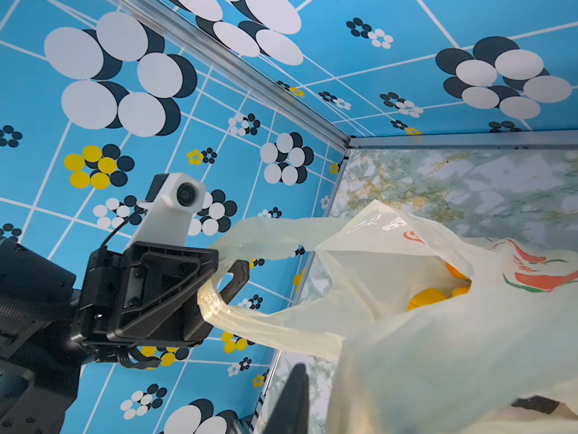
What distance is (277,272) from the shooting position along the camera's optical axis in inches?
33.45

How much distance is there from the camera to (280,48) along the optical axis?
574 mm

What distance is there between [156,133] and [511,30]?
0.618 meters

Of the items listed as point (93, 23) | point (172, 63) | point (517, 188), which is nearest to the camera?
point (517, 188)

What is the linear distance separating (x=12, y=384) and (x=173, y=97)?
503 mm

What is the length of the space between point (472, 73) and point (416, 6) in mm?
130

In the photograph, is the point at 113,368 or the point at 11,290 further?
the point at 113,368

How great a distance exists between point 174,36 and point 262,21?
215 mm

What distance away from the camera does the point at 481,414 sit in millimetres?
91

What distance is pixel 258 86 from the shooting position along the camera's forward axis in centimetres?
72.5

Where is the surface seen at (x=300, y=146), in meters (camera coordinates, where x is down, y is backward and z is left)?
(-0.174, -0.825, -0.036)

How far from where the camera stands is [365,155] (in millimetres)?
740

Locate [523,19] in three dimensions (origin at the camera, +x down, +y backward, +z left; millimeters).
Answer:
(-200, -299, -253)

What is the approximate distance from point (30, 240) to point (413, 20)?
0.687m

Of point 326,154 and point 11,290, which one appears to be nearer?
point 11,290

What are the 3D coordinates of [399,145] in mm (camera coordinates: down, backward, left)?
(-152, -684, -254)

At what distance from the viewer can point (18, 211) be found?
0.595 m

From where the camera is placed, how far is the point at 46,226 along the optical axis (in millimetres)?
615

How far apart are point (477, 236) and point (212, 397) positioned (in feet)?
2.289

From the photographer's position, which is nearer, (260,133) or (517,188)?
(517,188)

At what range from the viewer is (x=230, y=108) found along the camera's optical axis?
28.56 inches

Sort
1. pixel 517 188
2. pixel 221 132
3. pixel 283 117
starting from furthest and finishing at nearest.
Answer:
pixel 283 117 > pixel 221 132 > pixel 517 188

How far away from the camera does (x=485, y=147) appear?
50.6 cm
